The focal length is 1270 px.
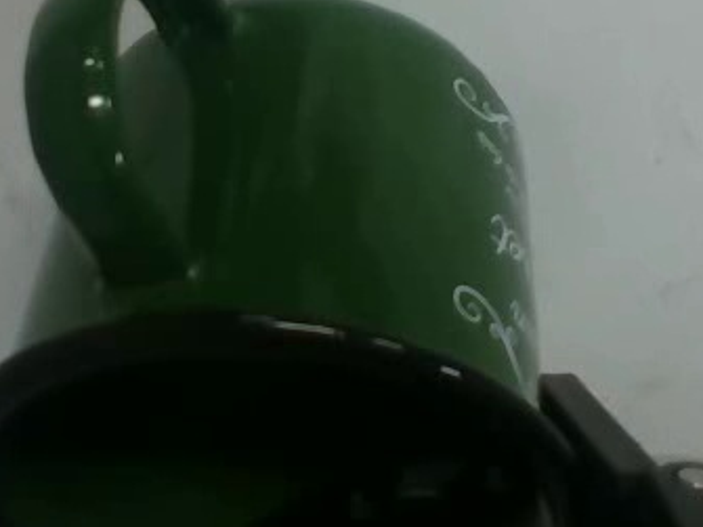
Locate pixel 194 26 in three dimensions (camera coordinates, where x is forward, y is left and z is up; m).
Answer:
(0.175, 0.022, 0.033)

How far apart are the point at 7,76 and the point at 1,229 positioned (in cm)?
3.3

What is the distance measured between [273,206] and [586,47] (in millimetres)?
126

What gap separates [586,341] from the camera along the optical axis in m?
0.27

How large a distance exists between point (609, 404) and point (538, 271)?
3.2cm

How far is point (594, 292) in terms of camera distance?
10.41 inches

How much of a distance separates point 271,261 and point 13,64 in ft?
0.48

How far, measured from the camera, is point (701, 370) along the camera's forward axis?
0.873 feet

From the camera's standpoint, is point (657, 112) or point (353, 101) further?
point (657, 112)

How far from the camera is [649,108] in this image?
25.5 cm

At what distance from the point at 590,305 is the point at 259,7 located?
0.11 meters

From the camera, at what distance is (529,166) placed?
0.26 meters

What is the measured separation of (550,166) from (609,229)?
0.02 meters

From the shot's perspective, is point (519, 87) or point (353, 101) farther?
point (519, 87)

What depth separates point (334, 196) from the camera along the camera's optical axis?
0.493ft

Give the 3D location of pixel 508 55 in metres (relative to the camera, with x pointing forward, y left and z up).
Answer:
(0.255, -0.032, 0.042)

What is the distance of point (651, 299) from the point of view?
26.4 cm

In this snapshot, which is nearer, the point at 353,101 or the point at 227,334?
the point at 227,334

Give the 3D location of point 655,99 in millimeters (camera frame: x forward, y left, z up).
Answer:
(255, -61, 33)

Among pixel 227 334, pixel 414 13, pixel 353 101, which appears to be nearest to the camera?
pixel 227 334

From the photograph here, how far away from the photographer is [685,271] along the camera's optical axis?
262 millimetres

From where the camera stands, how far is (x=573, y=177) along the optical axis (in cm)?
26.0

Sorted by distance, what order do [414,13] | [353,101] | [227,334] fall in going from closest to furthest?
1. [227,334]
2. [353,101]
3. [414,13]
